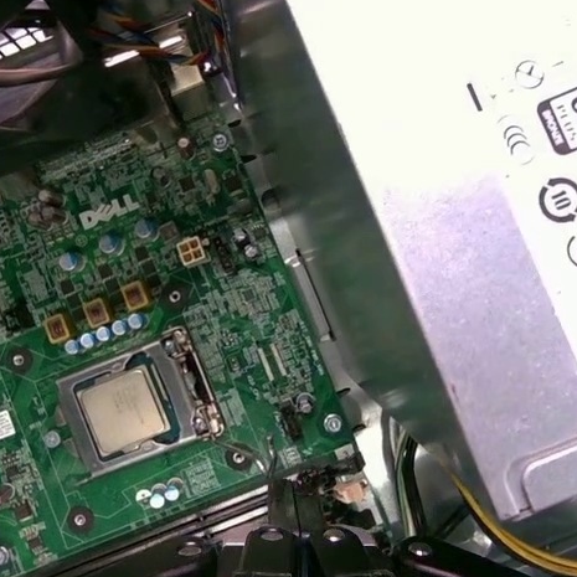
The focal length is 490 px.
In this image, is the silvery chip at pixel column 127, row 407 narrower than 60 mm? yes
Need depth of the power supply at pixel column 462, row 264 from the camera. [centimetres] around 7.3 cm
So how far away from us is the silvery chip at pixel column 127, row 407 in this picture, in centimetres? around 21.0 cm
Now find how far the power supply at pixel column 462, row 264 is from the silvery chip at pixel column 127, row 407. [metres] around 0.171 m
